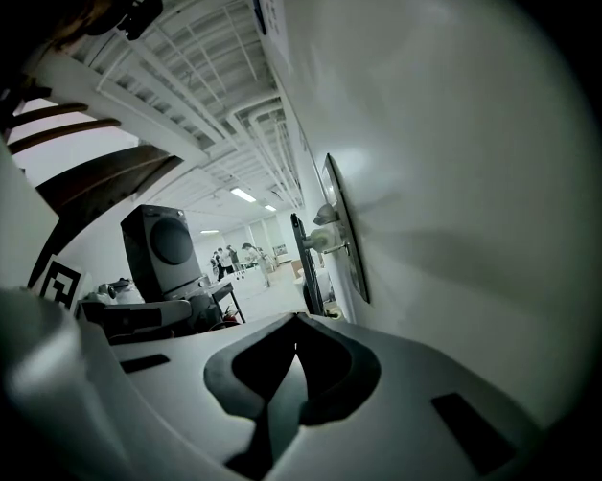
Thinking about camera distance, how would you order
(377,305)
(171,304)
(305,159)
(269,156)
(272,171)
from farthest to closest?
(272,171) → (269,156) → (305,159) → (377,305) → (171,304)

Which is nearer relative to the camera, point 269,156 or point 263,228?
point 269,156

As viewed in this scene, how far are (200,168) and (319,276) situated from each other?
2430 mm

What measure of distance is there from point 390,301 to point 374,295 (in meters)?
0.068

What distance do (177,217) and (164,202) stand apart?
6.262ft

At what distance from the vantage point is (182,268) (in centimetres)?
118.8

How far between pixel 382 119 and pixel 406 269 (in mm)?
149

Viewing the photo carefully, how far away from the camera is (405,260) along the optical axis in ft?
0.443

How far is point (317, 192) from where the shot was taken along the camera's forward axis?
0.824 meters

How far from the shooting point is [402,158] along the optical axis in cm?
9.7

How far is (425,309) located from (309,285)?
59.2cm

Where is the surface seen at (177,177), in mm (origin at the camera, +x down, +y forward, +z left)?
(-923, 1626, 1783)

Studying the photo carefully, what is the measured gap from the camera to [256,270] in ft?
13.985

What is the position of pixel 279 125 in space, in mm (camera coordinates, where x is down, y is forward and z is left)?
(-1297, 1385, 236)

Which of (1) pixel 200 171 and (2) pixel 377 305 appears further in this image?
(1) pixel 200 171

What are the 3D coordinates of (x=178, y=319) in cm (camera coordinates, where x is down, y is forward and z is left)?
(9.0, 12.1, 13.8)

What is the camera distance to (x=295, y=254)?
6.022 metres

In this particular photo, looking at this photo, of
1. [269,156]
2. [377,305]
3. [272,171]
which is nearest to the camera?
[377,305]

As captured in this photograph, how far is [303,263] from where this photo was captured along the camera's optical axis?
0.675 m

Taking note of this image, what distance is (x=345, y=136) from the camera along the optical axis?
17.4 cm

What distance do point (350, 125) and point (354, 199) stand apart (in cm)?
11.5

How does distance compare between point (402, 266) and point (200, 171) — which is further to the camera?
point (200, 171)

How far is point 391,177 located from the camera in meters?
0.120
